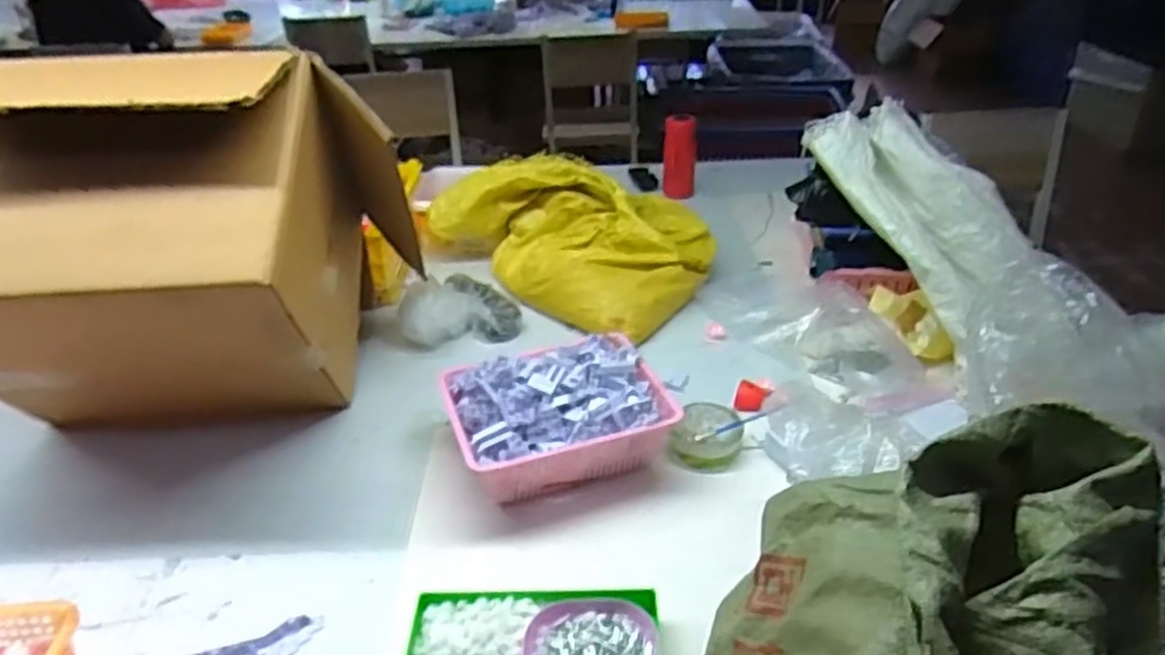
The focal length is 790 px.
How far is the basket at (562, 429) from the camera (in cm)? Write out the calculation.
Endpoints: (458, 444), (668, 391)
True size: about 27.6 cm
Size in pixels = sqrt((668 - 458)^2 + (444 - 391)^2) = 217 px
Depth = focal length * true size / size in pixels = 790 * 27.6 / 217 = 100.5 cm
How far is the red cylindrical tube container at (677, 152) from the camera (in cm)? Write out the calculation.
Endpoints: (682, 114), (678, 200)
True size: about 18.6 cm
Size in pixels = sqrt((682 - 678)^2 + (200 - 114)^2) = 86 px
Depth = focal length * true size / size in pixels = 790 * 18.6 / 86 = 170.9 cm
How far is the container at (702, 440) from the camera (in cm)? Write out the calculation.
Endpoints: (670, 435), (743, 435)
True size: about 9.5 cm
Size in pixels = 743 - 670 = 73 px
Depth = focal length * true size / size in pixels = 790 * 9.5 / 73 = 102.8 cm
